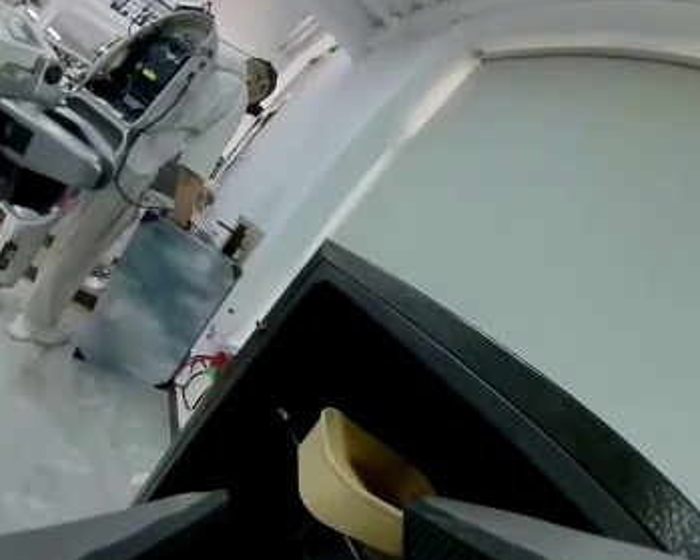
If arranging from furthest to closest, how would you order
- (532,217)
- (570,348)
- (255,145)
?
(255,145) → (532,217) → (570,348)

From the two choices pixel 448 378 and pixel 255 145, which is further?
pixel 255 145

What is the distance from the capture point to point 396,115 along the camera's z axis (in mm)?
1532

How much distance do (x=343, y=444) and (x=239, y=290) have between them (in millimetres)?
1306

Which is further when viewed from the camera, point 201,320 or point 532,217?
point 201,320

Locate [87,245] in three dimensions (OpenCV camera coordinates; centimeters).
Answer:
(-115.0, -21.5, 109.7)

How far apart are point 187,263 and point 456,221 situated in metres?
1.122

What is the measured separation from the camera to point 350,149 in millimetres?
1489

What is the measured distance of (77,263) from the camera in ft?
3.538

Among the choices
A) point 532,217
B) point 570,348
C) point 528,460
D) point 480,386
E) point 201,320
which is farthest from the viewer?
point 201,320

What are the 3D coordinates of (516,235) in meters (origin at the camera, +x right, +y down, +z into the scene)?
(0.491, -0.145, 0.874)

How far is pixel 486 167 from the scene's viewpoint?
1.106m

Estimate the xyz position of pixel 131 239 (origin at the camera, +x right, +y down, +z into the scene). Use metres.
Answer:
(-0.909, -0.212, 1.122)

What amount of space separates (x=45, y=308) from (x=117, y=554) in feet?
5.314

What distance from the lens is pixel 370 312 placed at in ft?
0.695

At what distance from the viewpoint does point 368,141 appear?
4.973 feet

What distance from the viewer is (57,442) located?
0.677 meters

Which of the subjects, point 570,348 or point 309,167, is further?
point 309,167

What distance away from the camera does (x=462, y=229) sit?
102.0 centimetres

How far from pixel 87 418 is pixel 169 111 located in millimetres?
1323

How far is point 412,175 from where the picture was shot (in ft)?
4.527

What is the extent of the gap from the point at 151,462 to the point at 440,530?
137.3cm

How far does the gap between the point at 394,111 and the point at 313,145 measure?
0.519 metres
